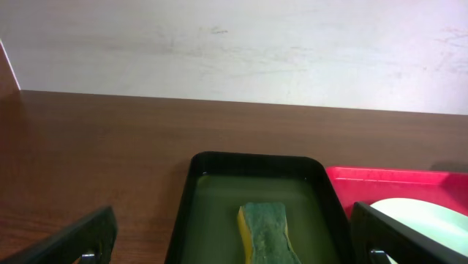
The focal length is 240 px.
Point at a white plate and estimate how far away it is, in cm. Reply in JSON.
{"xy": [436, 221], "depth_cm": 30.5}
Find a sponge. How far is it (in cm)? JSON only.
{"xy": [262, 223], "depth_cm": 26.2}
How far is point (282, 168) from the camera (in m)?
0.36
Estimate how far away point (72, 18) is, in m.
0.52
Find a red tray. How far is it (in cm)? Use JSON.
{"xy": [363, 184], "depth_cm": 36.9}
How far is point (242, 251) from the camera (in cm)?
26.0
